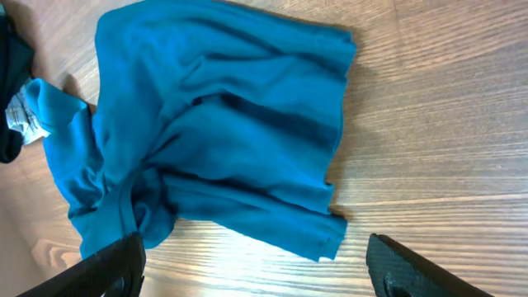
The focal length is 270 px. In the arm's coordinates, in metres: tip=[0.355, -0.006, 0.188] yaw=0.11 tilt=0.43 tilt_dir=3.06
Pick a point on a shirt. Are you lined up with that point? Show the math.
Shirt: at (230, 124)
Where the gripper would land: (343, 124)
Error right in the picture ≈ -0.116 m
Error up in the picture ≈ -0.009 m
Picture right, in the arm's axes = (cos(yaw), sin(yaw)) = (cos(0.11), sin(0.11)) = (0.994, 0.110)
Picture up, in the arm's axes = (-sin(yaw), cos(yaw)) = (-0.110, 0.994)
Move = error right · picture right + error up · picture up = -0.116 · (0.994, 0.110) + (-0.009) · (-0.110, 0.994) = (-0.114, -0.022) m
New position = tip + move = (0.355, -0.006) + (-0.114, -0.022) = (0.241, -0.028) m
Distance to move = √((-0.114)² + (-0.022)²) = 0.116 m
Lined up (within 0.02 m)? 0.116 ≥ 0.02, so no
